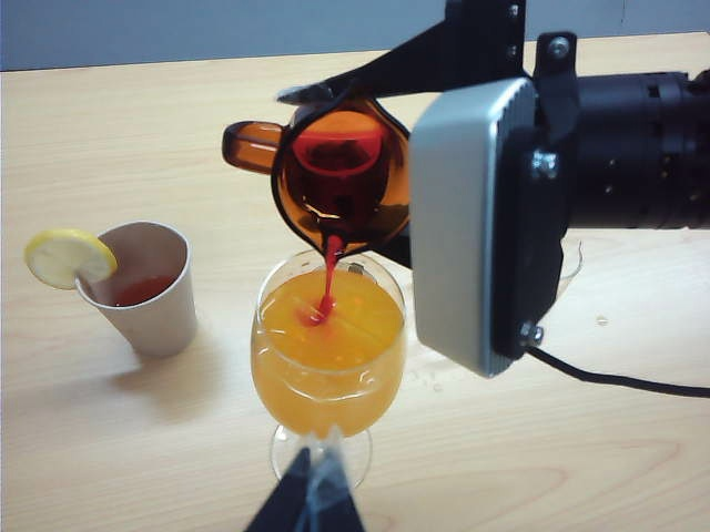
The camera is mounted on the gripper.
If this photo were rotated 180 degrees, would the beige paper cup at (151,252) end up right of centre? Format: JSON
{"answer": "yes"}
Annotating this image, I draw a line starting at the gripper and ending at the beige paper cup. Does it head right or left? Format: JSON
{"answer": "left"}
